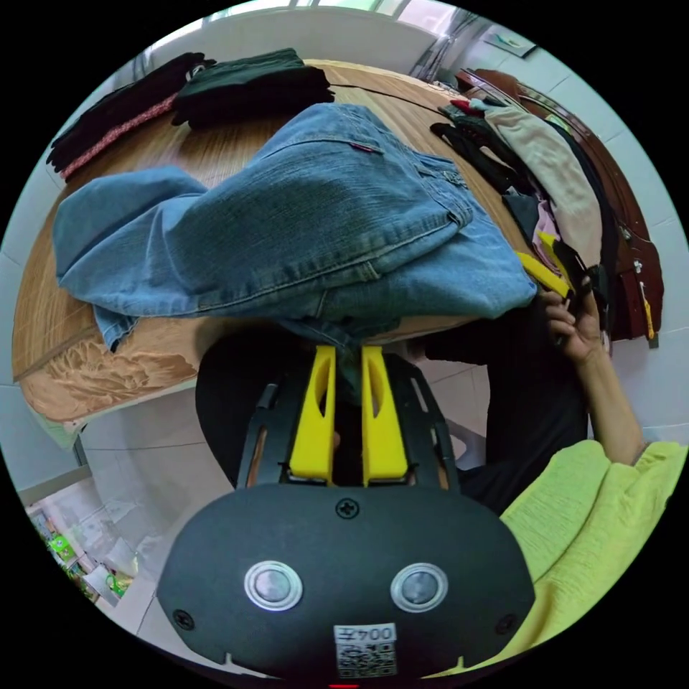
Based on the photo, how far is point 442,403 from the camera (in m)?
0.973

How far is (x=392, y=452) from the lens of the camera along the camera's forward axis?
67mm

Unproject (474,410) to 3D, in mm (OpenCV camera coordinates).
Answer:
(763, 356, 1034)

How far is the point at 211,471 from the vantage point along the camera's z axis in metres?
0.715

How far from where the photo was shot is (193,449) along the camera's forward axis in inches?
27.82

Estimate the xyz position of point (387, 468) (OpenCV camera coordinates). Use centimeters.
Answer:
(1.4, 4.1, 6.3)

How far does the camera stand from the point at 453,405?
99.5cm

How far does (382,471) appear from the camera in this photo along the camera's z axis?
6.2 cm

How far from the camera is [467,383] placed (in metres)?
1.037

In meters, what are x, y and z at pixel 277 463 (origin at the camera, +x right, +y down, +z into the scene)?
(-0.024, 0.040, 0.062)

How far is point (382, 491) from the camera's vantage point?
0.050 meters

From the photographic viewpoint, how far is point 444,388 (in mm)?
991

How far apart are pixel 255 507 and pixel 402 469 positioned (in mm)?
50

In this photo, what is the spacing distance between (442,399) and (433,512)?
107.3cm
